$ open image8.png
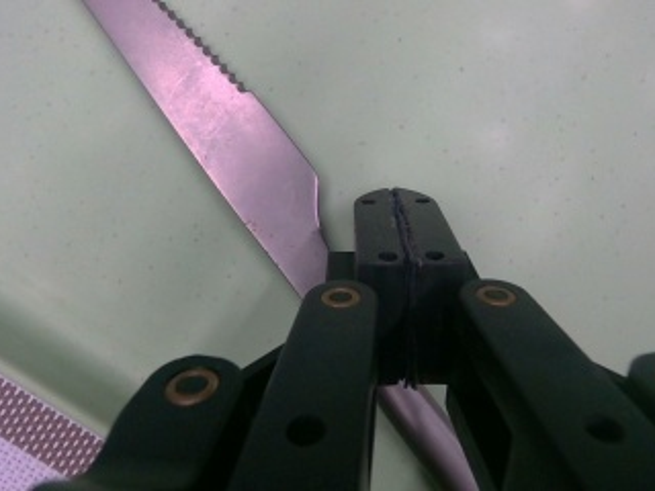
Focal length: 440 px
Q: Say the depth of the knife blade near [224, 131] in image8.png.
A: 4.4 inches.
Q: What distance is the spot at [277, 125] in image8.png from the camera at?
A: 4.4 inches.
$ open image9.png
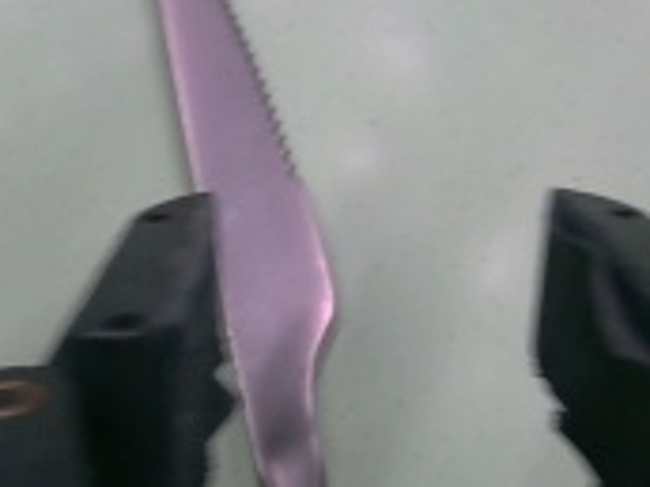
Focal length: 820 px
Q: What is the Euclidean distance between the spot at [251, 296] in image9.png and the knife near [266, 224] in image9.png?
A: 0.6 inches.
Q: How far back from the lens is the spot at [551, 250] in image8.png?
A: 4.2 inches.
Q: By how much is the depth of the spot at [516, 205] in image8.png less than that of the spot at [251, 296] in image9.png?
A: 1.4 inches.
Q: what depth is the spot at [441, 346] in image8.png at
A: 3.1 inches.
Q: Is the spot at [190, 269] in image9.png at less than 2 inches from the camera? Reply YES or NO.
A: NO.
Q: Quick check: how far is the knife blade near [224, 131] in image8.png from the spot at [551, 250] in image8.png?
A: 3.4 inches.
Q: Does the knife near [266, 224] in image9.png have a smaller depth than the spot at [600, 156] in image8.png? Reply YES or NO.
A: NO.
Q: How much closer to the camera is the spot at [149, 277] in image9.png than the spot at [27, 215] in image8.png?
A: 1.0 inches.
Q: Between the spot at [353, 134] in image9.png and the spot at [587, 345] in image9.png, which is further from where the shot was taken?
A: The spot at [353, 134] in image9.png.
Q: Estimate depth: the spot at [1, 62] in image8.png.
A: 4.5 inches.
